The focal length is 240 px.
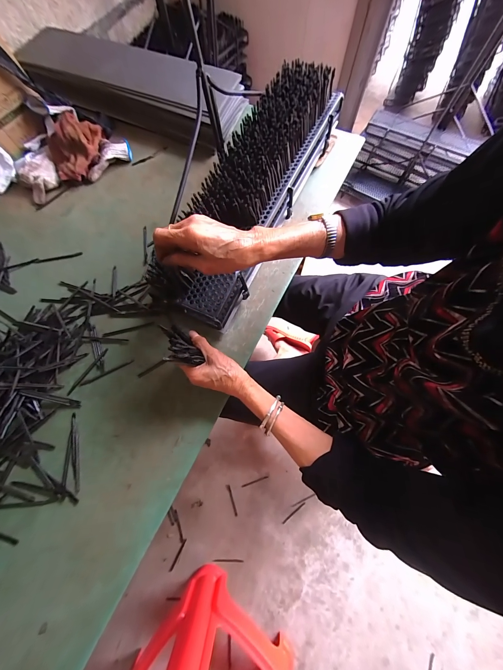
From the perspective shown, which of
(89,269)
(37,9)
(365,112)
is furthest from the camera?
(365,112)

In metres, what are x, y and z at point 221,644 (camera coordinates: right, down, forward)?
(-0.091, 0.936, 0.735)

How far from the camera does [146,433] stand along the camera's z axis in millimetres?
419

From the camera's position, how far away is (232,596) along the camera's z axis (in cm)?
76.3

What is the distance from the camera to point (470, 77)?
926mm

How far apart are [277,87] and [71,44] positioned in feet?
1.916

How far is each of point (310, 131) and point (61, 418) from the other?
75.0cm

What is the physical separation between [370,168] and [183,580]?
1.965 m

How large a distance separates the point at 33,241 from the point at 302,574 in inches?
49.50

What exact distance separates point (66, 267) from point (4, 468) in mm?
399

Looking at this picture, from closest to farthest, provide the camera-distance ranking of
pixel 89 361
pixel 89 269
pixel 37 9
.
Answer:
pixel 89 361 < pixel 89 269 < pixel 37 9

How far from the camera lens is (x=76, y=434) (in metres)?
0.423

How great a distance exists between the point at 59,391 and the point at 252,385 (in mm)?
362

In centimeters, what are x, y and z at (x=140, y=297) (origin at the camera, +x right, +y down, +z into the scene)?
(-22.7, -7.7, 49.6)

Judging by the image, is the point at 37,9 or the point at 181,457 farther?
the point at 37,9

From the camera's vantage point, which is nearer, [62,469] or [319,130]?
[62,469]

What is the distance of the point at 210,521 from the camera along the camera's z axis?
2.861 ft

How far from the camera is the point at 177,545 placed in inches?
33.47

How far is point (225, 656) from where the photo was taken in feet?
2.377

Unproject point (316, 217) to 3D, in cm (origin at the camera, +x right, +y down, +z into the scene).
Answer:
(9.4, -16.8, 34.8)

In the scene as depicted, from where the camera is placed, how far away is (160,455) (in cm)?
41.0

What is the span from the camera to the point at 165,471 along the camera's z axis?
400mm

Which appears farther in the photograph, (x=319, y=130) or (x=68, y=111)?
(x=68, y=111)
